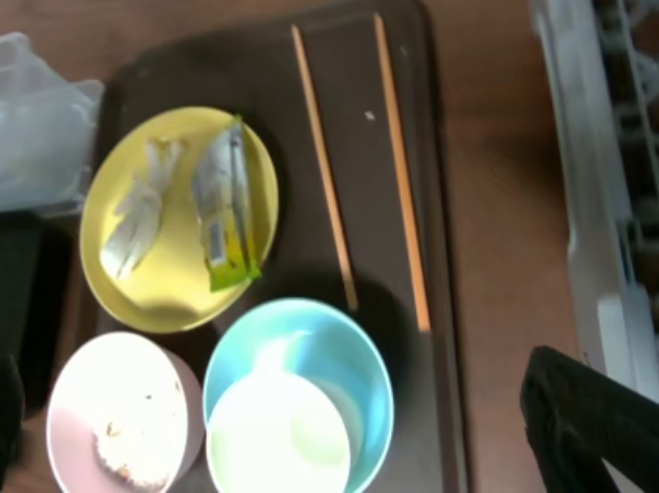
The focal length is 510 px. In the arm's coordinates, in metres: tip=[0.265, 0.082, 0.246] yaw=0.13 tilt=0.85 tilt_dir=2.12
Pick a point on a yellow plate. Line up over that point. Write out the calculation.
Yellow plate: at (163, 302)
Spot straight below the gripper: (435, 387)
Error right in the image ≈ -0.202 m
Error up in the image ≈ 0.062 m
Image right, in the arm's axes = (cos(yaw), sin(yaw)) = (cos(0.13), sin(0.13)) = (0.992, 0.130)
Image up, in the arm's axes = (-sin(yaw), cos(yaw)) = (-0.130, 0.992)
Move = error right × image right + error up × image up = -0.202 × (0.992, 0.130) + 0.062 × (-0.130, 0.992) = (-0.208, 0.035) m
Target = tip + move = (0.265, 0.082) + (-0.208, 0.035) = (0.057, 0.117) m
Length of the move = √((-0.208)² + 0.035²) = 0.211 m
Already lined up (within 0.02 m)? 0.211 ≥ 0.02, so no
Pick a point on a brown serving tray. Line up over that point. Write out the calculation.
Brown serving tray: at (226, 69)
Spot straight below the gripper: (435, 387)
Error right in the image ≈ -0.149 m
Error up in the image ≈ 0.262 m
Image right, in the arm's axes = (cos(yaw), sin(yaw)) = (cos(0.13), sin(0.13)) = (0.992, 0.130)
Image up, in the arm's axes = (-sin(yaw), cos(yaw)) = (-0.130, 0.992)
Move = error right × image right + error up × image up = -0.149 × (0.992, 0.130) + 0.262 × (-0.130, 0.992) = (-0.182, 0.241) m
Target = tip + move = (0.265, 0.082) + (-0.182, 0.241) = (0.083, 0.323) m
Length of the move = √((-0.182)² + 0.241²) = 0.302 m
Already lined up (within 0.02 m)? 0.302 ≥ 0.02, so no
